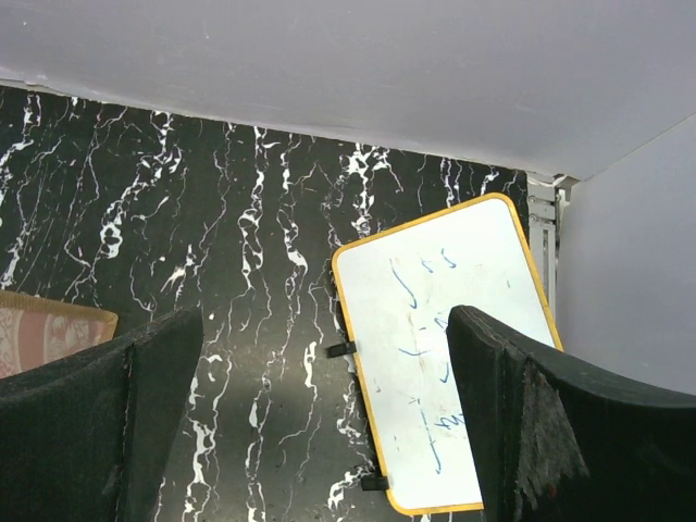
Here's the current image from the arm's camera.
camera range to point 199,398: 47.1 centimetres
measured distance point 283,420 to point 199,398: 9.6 centimetres
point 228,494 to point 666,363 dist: 47.9 centimetres
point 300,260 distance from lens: 53.1 centimetres
